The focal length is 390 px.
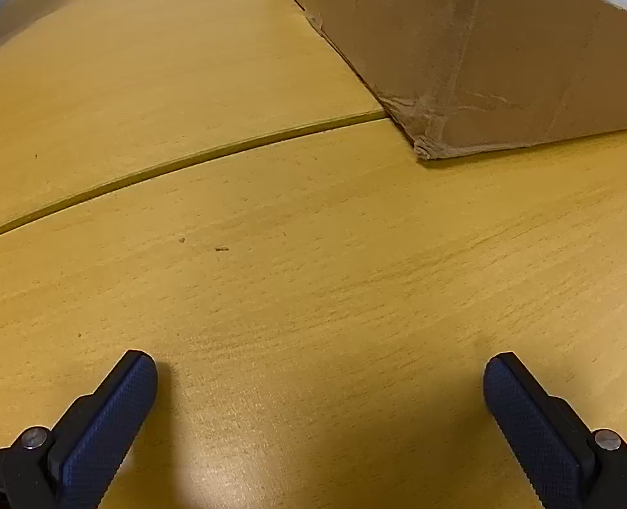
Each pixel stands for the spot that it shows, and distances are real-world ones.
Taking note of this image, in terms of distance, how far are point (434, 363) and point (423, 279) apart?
0.031 m

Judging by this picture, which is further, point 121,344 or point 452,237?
point 452,237

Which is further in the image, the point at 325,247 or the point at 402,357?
the point at 325,247

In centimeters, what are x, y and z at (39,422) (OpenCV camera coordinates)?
(-9.5, 5.9, 10.2)

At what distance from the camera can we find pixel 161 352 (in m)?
0.119

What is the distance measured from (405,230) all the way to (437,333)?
0.141 feet

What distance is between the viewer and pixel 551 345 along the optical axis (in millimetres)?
117

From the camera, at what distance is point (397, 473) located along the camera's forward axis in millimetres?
98

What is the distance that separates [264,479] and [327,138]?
143 millimetres

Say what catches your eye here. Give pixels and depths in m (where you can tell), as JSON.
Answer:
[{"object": "tabletop", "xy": [263, 260], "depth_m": 0.139}, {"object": "cardboard box", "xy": [530, 70]}]

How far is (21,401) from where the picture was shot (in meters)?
0.105

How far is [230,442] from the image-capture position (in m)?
0.104

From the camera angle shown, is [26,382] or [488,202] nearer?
[26,382]

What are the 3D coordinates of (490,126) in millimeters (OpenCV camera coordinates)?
(79, -56, 155)

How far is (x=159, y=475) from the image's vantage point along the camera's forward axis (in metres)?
0.097

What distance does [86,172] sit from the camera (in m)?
0.168

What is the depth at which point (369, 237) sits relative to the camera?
0.144 metres

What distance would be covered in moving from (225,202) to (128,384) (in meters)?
0.085
